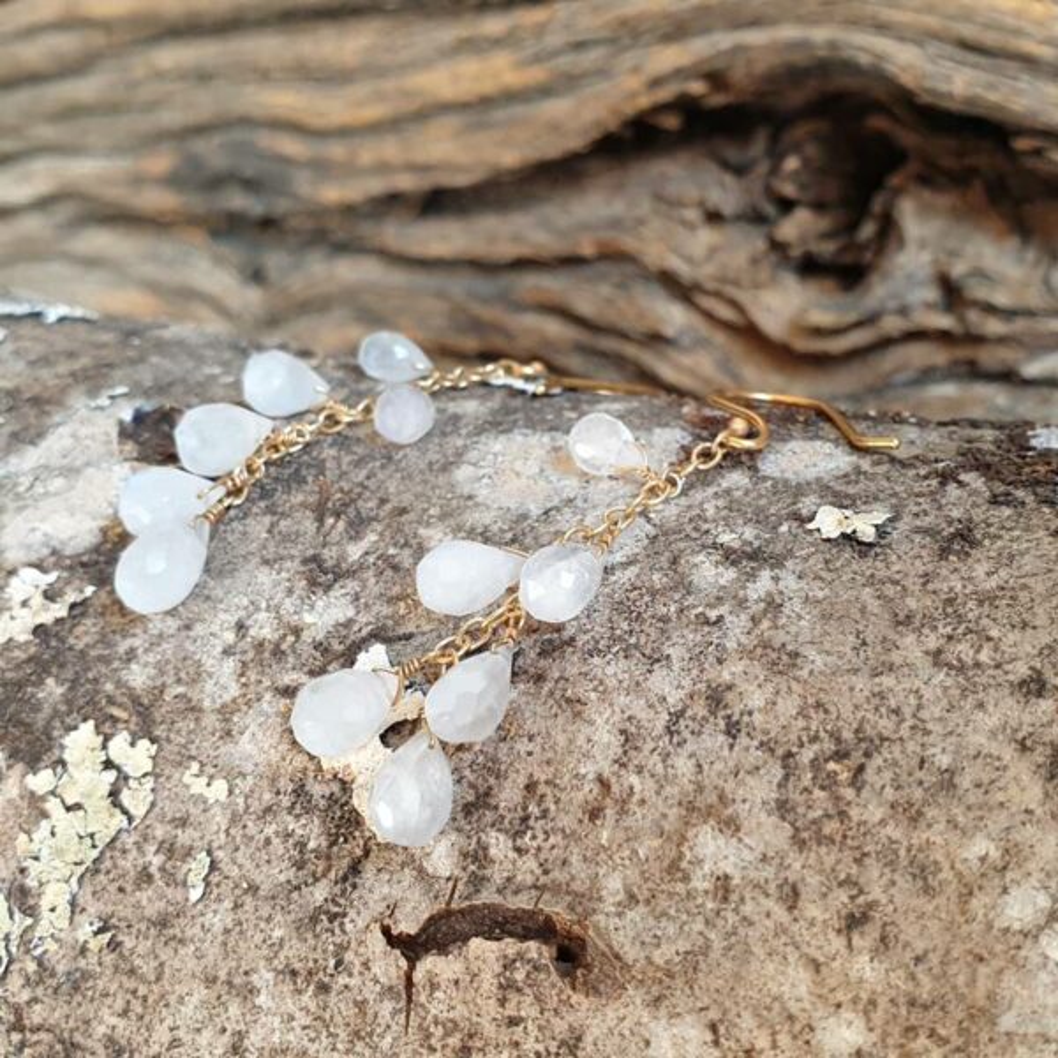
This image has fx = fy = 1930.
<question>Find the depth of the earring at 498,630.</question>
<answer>160 millimetres</answer>
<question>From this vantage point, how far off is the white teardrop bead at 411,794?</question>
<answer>147 millimetres</answer>
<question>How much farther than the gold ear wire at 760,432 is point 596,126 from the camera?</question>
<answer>32 millimetres</answer>
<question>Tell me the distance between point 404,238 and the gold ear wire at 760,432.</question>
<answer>67 millimetres</answer>
